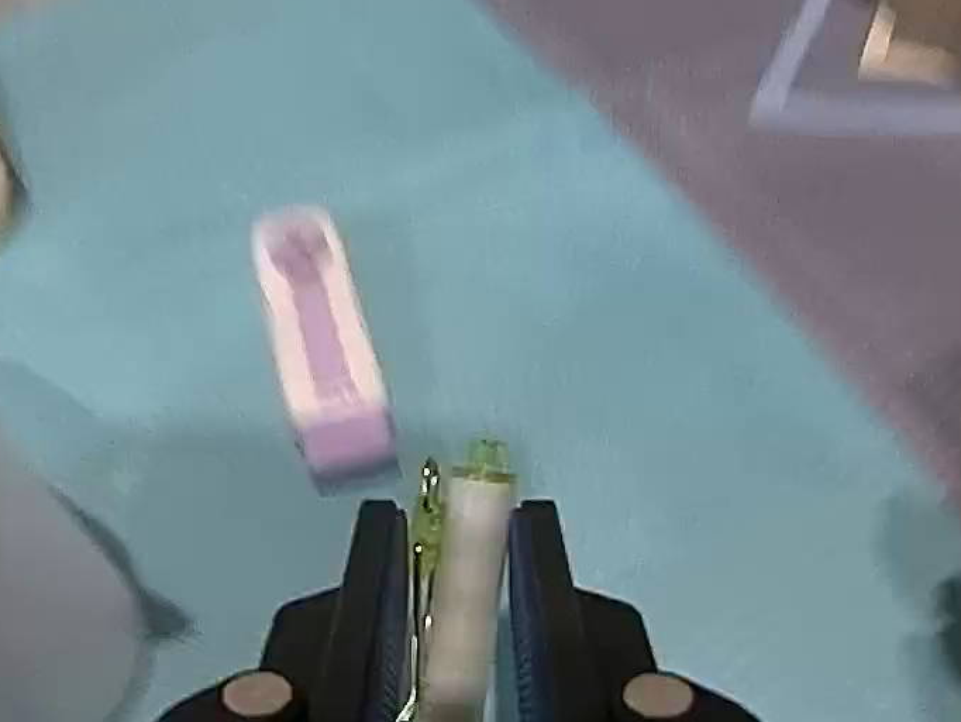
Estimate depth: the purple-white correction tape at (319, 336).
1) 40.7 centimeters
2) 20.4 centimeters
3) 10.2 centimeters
2
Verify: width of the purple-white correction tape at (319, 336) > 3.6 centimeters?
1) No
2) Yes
1
